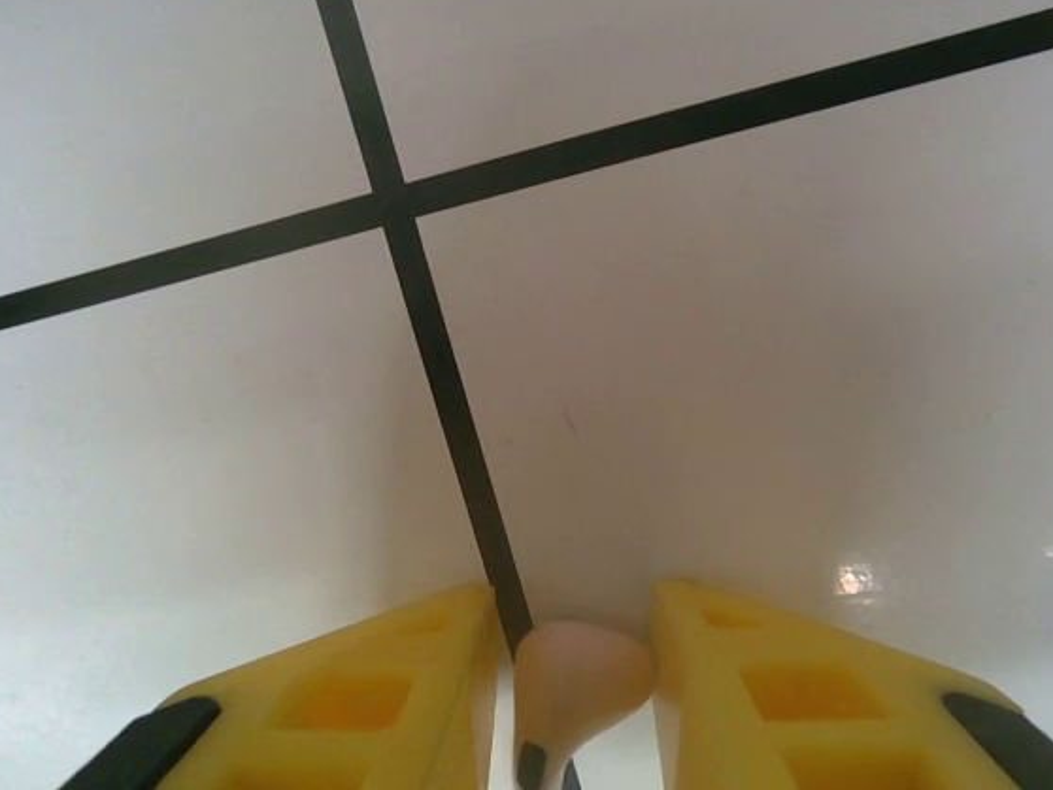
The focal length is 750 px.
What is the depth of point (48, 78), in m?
0.085
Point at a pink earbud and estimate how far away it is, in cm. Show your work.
Position in the image: (574, 662)
Edge pixels: (514, 705), (644, 705)
Size in pixels = 644 - 514 = 130 px
Actual size ~ 1.6 cm
Distance from the camera = focal length * actual size / size in pixels = 750 * 1.6 / 130 = 9.2 cm
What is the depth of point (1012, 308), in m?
0.081
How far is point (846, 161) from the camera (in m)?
0.080
